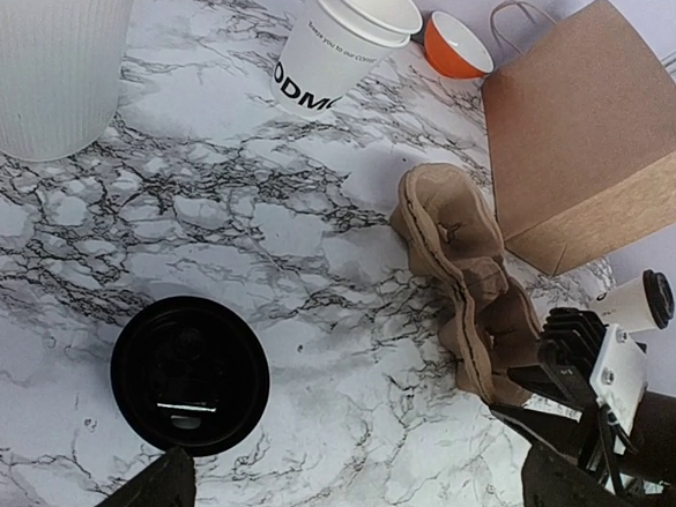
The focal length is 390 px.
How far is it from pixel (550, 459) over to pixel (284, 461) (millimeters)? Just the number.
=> 189
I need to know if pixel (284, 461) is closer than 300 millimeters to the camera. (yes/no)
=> yes
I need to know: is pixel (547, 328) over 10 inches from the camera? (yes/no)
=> no
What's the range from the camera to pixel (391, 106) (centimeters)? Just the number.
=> 41.4
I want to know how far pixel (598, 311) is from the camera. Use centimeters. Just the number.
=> 48.6
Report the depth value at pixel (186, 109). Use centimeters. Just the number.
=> 27.9
